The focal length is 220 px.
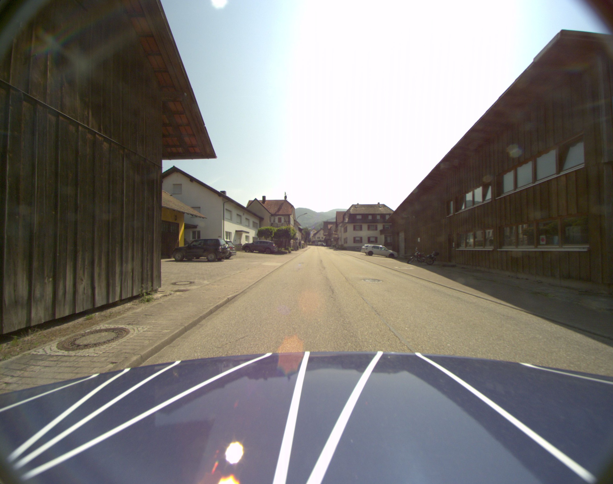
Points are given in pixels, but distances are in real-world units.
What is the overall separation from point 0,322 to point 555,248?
43.9 feet

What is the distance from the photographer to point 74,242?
383cm

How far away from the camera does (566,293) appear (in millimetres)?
6745

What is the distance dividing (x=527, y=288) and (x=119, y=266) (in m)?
12.4

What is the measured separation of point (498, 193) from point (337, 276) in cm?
842

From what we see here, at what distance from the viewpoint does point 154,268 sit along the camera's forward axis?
228 inches

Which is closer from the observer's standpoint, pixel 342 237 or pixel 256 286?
pixel 256 286

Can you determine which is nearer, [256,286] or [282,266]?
[256,286]

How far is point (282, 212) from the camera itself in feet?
150

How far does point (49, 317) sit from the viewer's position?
11.4 feet

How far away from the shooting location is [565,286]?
22.8ft

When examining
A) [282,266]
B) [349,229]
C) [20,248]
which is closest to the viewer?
[20,248]

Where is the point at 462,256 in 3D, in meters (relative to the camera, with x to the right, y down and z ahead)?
(9.77, 0.78, 13.54)

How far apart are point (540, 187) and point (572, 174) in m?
1.03

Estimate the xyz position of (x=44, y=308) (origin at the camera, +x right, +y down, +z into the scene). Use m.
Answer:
(-4.17, 1.02, 3.41)

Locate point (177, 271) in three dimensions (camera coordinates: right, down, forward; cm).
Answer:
(-708, 148, 1167)

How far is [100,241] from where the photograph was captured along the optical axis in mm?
4338

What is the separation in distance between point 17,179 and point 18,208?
41 cm

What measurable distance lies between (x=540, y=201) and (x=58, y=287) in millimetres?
13294

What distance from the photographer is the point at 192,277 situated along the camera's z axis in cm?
1009

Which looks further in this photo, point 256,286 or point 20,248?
point 256,286

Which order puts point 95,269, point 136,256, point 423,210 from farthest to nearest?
point 423,210, point 136,256, point 95,269

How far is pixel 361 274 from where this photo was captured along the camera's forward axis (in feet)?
37.7
